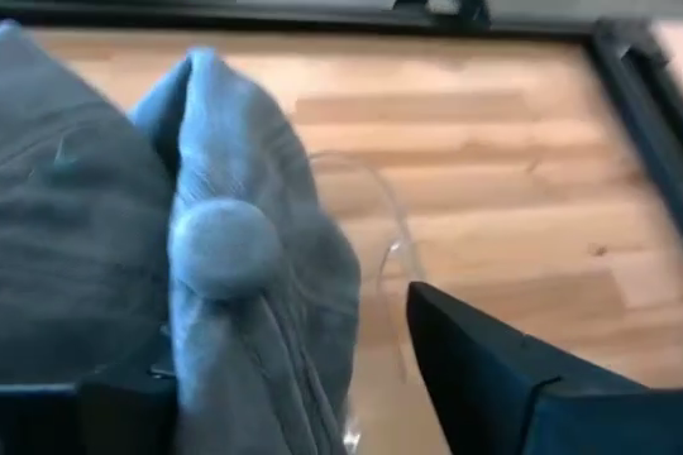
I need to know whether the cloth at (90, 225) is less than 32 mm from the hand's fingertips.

no

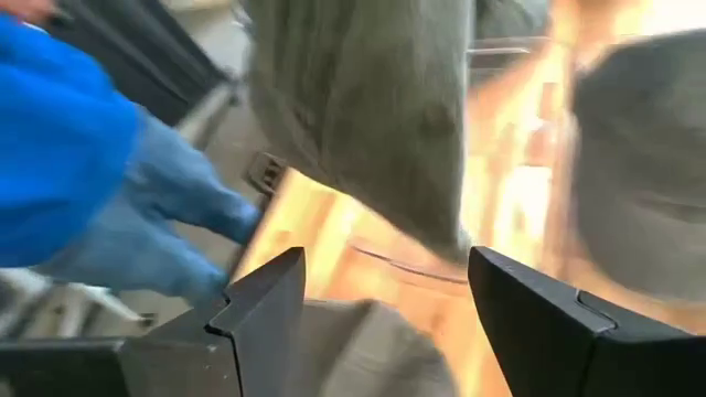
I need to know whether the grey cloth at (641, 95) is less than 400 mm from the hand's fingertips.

yes

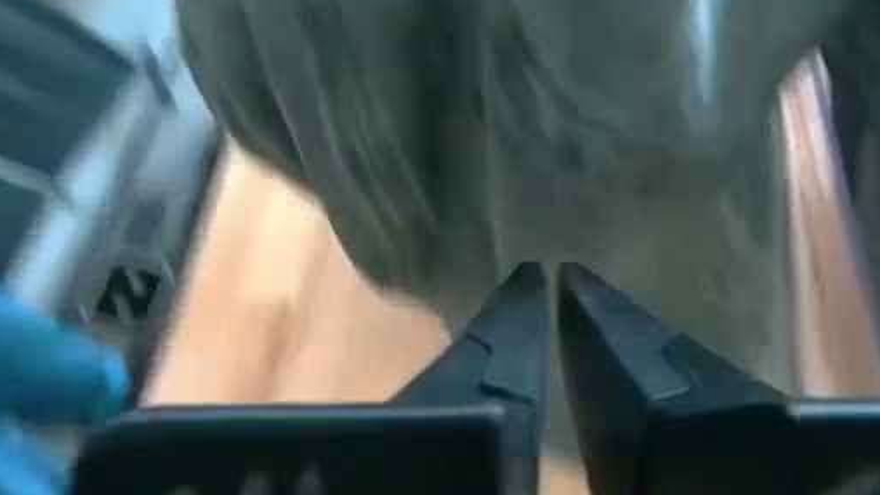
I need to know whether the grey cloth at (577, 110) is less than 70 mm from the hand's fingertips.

yes

